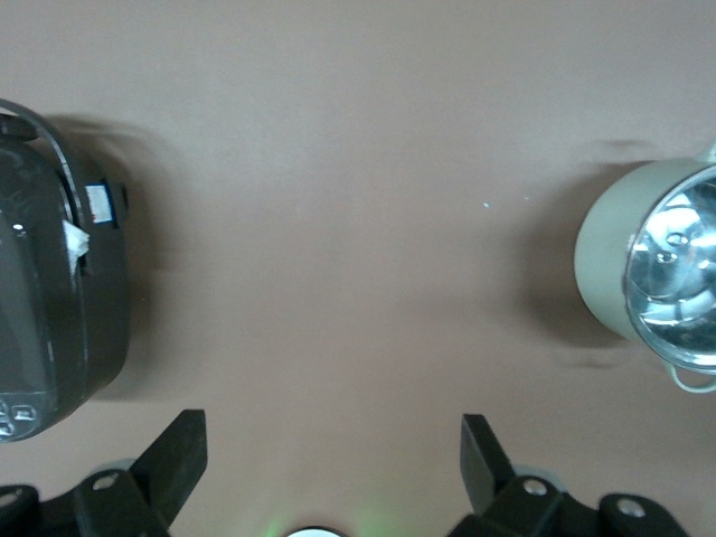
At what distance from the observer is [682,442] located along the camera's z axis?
26.30 inches

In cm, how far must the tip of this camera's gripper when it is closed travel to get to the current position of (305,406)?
52.8

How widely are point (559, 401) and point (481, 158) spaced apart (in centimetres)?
38.4

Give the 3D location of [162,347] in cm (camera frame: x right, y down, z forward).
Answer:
(-30.0, 11.2, 65.2)

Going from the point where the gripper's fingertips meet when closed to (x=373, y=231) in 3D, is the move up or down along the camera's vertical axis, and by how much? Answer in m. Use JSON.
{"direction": "up", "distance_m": 0.121}

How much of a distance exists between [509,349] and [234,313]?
0.41 m

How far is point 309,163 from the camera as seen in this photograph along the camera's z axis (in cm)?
59.1

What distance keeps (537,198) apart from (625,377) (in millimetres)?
308

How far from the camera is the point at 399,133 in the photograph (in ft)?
1.91

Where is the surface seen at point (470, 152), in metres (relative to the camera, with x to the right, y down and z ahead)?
(0.147, -0.163, 0.585)

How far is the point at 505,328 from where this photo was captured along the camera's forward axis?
0.64 m

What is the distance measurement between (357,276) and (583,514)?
1.724ft

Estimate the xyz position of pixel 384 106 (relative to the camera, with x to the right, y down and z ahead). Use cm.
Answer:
(3.0, -22.1, 57.5)

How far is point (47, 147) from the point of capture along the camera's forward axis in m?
0.48

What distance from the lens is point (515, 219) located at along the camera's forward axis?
60.2cm

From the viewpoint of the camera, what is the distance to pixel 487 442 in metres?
0.13

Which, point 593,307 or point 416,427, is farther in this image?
point 416,427

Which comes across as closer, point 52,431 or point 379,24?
point 379,24

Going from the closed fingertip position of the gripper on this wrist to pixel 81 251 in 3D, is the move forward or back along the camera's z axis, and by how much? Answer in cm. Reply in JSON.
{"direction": "forward", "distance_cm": 30.4}

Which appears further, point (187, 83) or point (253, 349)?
point (253, 349)

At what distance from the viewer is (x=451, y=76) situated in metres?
0.56

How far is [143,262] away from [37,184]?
0.634 feet

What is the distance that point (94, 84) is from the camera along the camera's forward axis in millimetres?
574

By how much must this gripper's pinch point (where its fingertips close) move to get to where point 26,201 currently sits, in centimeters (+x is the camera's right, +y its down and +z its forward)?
(-32.9, -13.5, 27.0)

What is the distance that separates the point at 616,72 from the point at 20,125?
2.349 ft
